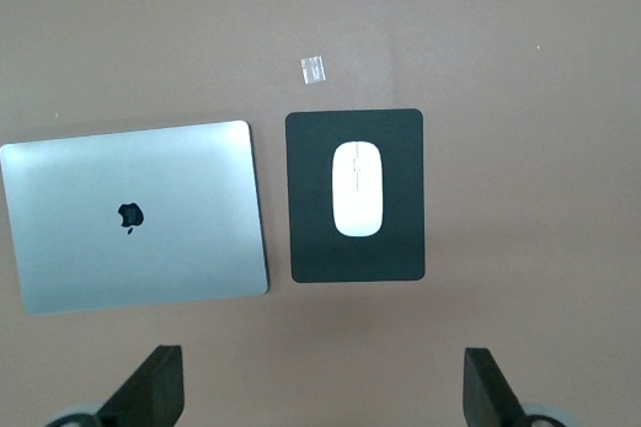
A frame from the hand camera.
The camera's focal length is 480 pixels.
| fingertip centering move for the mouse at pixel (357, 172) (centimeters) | right 1.3 and up 3.4 |
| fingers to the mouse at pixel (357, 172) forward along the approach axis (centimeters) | 40.5 |
